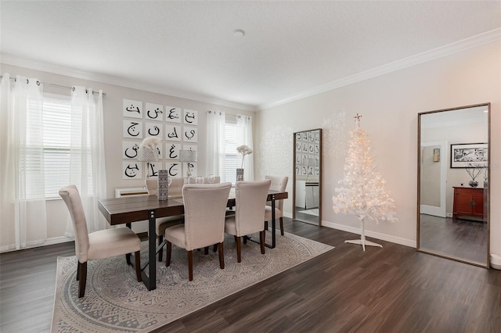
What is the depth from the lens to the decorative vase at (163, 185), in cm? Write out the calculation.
Edge pixels: (163, 169), (162, 200)
Real size across the line of sight ≈ 38.8 cm
Size in pixels = √((163 − 162)² + (200 − 169)²) = 31 px
Focal length ≈ 220 px
Distance from the camera = focal length × real size ÷ size in pixels = 220 × 38.8 ÷ 31 = 275.4 cm
